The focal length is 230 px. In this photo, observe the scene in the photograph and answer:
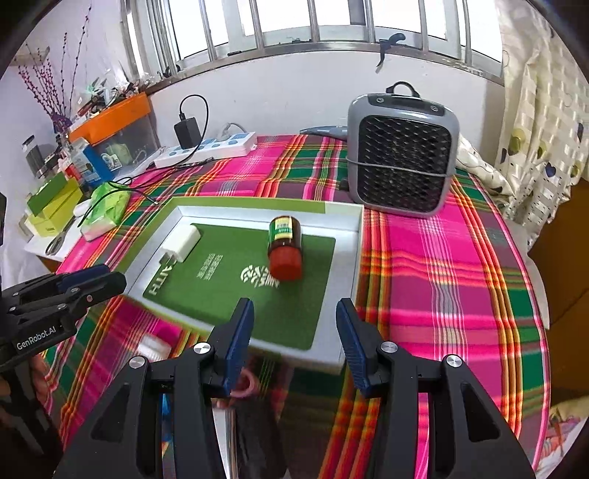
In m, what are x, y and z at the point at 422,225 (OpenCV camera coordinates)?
(0.149, -0.026, 0.231)

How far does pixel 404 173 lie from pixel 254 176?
230 mm

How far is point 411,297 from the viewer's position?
172 mm

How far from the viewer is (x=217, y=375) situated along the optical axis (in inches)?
2.69

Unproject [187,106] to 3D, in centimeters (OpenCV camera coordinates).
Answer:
(-31.5, -42.1, 52.6)

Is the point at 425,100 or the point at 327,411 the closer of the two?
the point at 327,411

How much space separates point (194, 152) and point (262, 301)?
38.2 cm

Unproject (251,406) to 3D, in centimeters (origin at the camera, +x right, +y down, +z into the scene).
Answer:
(-2.6, 10.0, 11.6)

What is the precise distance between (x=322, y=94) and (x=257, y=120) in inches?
7.50

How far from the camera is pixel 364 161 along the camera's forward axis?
206 mm

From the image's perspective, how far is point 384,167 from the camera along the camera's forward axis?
0.202m

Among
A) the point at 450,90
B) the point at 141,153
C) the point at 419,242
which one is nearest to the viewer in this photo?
the point at 419,242

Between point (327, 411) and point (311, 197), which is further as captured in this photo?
point (311, 197)

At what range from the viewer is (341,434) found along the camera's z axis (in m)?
0.110

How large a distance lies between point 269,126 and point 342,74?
24.4 centimetres

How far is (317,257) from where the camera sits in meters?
0.214

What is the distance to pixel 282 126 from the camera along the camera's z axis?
0.554 meters

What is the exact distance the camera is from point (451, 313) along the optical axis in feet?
0.507

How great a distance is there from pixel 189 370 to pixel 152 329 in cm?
15.8

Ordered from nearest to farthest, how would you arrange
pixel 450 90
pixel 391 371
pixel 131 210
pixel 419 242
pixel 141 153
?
1. pixel 391 371
2. pixel 419 242
3. pixel 131 210
4. pixel 450 90
5. pixel 141 153

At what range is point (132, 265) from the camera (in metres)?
0.215

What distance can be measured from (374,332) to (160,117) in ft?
2.620
